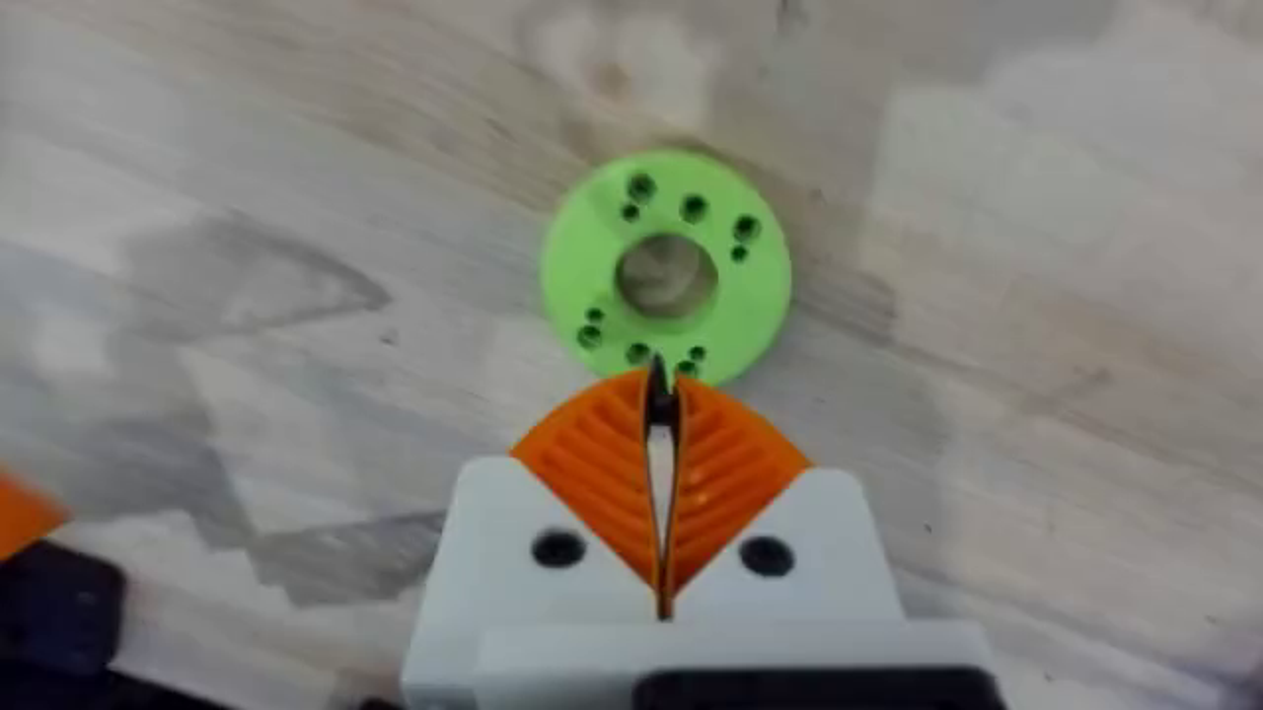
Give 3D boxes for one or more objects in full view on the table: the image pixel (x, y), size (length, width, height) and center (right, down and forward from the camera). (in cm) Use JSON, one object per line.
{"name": "green plastic ring", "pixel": [634, 198], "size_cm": [8.7, 8.1, 1.8], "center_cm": [1.3, -3.3, 26.4]}

